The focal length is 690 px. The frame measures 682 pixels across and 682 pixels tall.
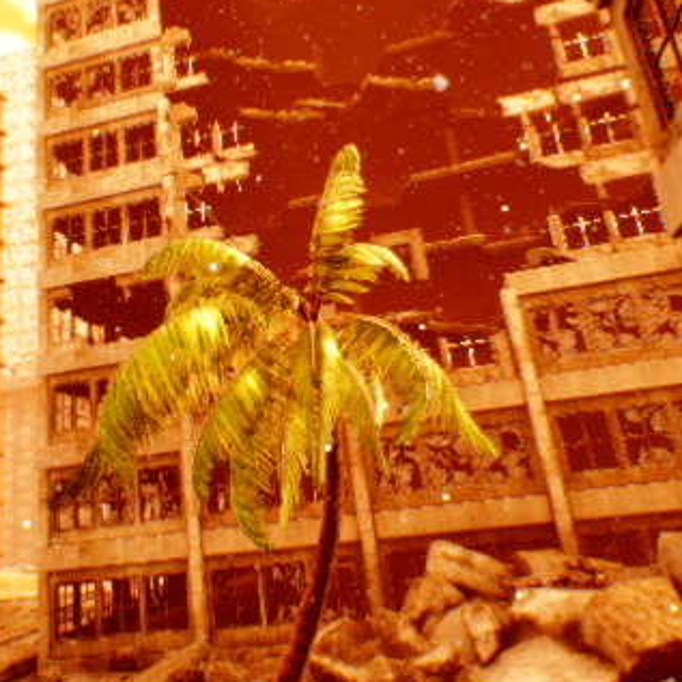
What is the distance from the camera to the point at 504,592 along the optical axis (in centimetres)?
1629

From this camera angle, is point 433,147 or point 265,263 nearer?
point 433,147

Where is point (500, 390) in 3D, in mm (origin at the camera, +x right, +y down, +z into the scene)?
(4236, 1221, 19955)

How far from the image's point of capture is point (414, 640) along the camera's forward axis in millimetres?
14738

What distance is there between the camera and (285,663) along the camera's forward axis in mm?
8227

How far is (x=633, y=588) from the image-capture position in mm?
13402

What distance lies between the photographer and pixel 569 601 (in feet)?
48.6

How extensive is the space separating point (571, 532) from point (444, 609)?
4.24 meters

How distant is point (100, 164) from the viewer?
27.1 m

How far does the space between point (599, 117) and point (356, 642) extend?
17.5 m

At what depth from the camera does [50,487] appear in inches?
847

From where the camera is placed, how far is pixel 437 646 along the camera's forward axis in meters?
13.6

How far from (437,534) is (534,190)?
52.5ft

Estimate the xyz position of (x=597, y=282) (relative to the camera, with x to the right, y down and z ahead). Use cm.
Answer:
(698, -176, 2017)

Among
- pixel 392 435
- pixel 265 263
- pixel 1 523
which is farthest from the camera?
pixel 1 523

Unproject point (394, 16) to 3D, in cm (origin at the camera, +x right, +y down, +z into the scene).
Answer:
(236, -1479, 3021)

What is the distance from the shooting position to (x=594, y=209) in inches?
952

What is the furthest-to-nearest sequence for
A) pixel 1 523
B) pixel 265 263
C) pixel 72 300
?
1. pixel 1 523
2. pixel 265 263
3. pixel 72 300

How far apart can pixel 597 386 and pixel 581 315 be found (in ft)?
6.48

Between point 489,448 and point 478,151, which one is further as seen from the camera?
point 478,151

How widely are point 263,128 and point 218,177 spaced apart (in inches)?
201

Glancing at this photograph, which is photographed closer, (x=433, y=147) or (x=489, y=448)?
(x=489, y=448)

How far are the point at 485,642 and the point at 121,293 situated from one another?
17.2m
